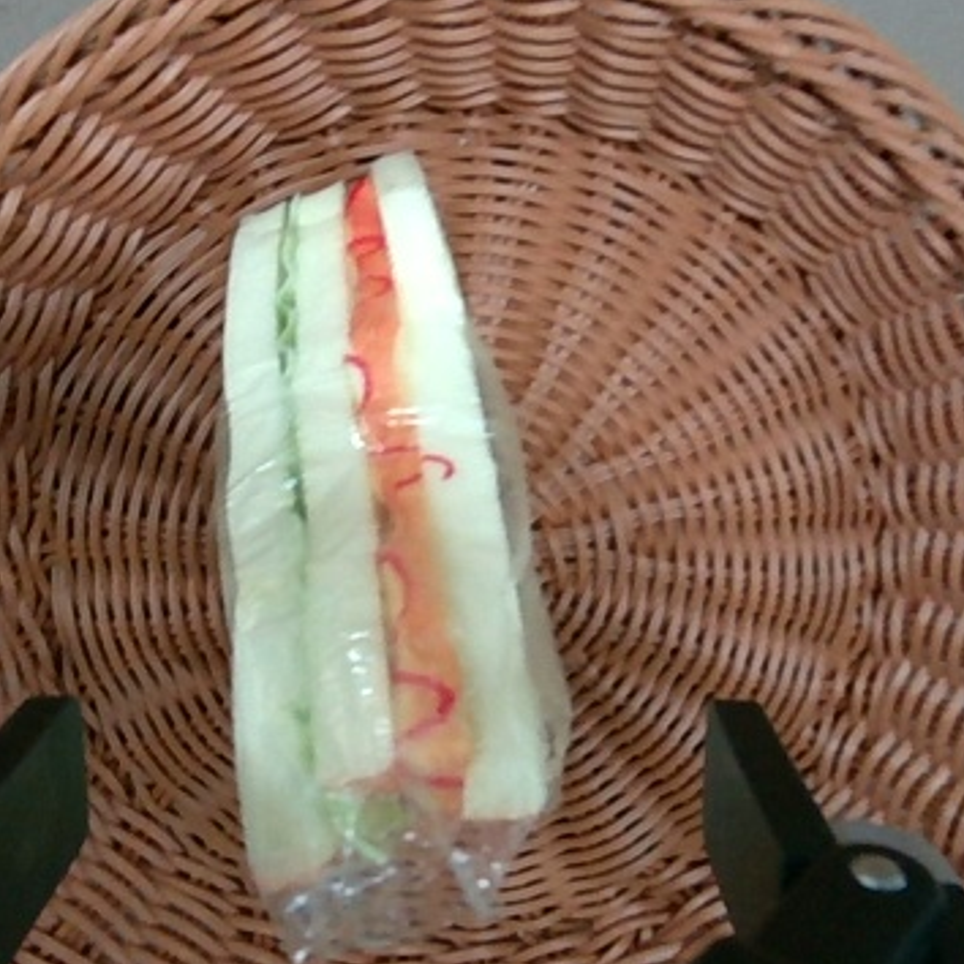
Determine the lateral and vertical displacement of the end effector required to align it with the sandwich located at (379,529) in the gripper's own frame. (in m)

0.005m left and 0.023m up

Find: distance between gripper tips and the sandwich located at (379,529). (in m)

0.033m

